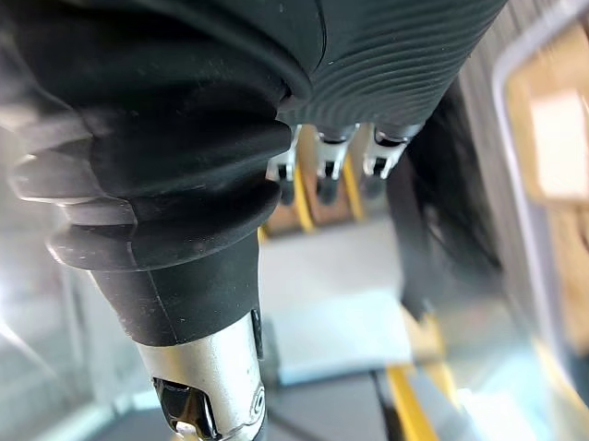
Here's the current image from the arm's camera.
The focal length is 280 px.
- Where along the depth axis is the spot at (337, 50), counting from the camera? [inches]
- The camera is 2.8 inches from the spot at (337, 50).
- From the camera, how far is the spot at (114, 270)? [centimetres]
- The camera is 6.5 centimetres from the spot at (114, 270).
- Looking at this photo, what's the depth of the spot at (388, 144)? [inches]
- Depth: 6.3 inches.
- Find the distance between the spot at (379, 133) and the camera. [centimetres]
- Maybe 15.0 centimetres.
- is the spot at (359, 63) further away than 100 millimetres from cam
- no
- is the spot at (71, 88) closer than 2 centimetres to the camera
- no
